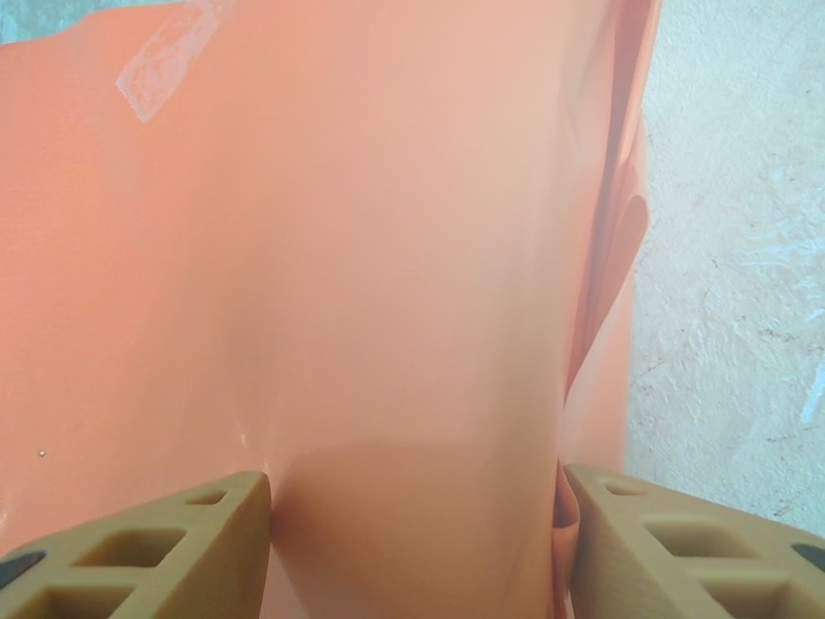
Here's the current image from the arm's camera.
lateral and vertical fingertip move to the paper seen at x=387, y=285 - left by 4 mm, up by 37 mm
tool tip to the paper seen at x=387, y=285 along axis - 11 mm
